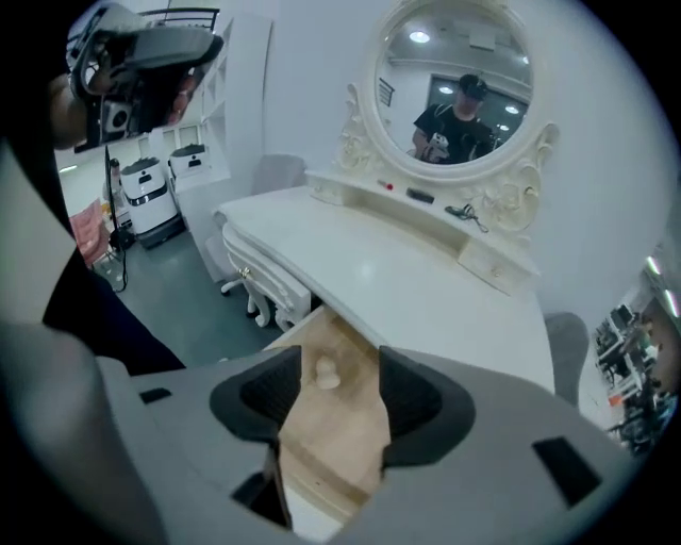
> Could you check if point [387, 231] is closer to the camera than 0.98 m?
yes
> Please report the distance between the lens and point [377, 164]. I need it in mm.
475
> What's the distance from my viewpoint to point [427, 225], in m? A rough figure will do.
0.44
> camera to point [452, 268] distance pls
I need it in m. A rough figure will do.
0.33
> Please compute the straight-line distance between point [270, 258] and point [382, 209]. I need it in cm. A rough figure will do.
40
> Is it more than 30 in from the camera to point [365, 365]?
no
